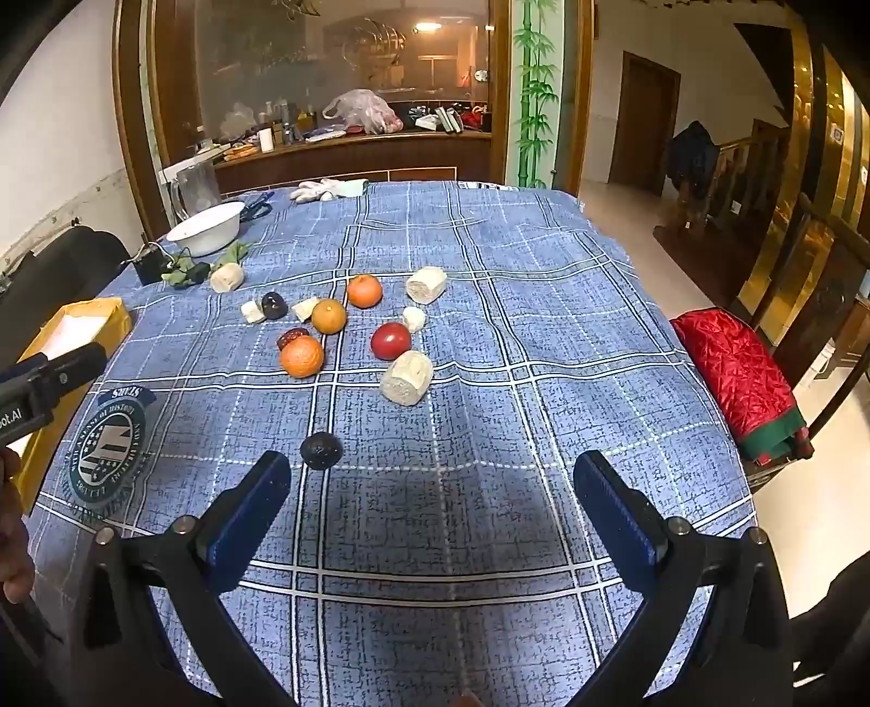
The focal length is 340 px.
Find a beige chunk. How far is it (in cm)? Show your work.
Location: (406, 379)
Opposite edges: (391, 401), (424, 354)
Span in the image = √((424 − 391)² + (401 − 354)²) = 57 px
Physical span ≈ 4.0 cm
Depth = focal length × physical span / span in the image = 340 × 4.0 / 57 = 23.9 cm
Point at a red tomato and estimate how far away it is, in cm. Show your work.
Location: (391, 340)
Opposite edges: (373, 351), (407, 329)
Span in the image = √((407 − 373)² + (351 − 329)²) = 40 px
Physical span ≈ 3.2 cm
Depth = focal length × physical span / span in the image = 340 × 3.2 / 40 = 27.2 cm
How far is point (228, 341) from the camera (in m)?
0.29
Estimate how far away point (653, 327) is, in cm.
27.9
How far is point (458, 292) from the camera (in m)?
0.34
